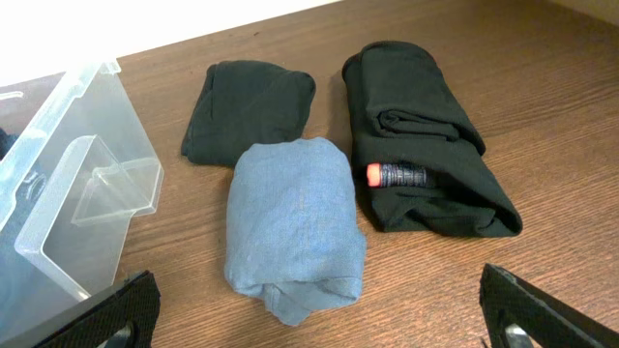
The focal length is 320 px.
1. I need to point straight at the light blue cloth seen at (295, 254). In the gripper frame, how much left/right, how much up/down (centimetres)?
left by 1, down by 5
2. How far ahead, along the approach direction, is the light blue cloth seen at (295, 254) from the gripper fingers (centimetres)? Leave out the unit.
7
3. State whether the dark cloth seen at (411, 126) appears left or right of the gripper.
right
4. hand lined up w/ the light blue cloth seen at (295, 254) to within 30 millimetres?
No
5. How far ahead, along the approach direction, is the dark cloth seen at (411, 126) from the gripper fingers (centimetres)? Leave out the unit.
18
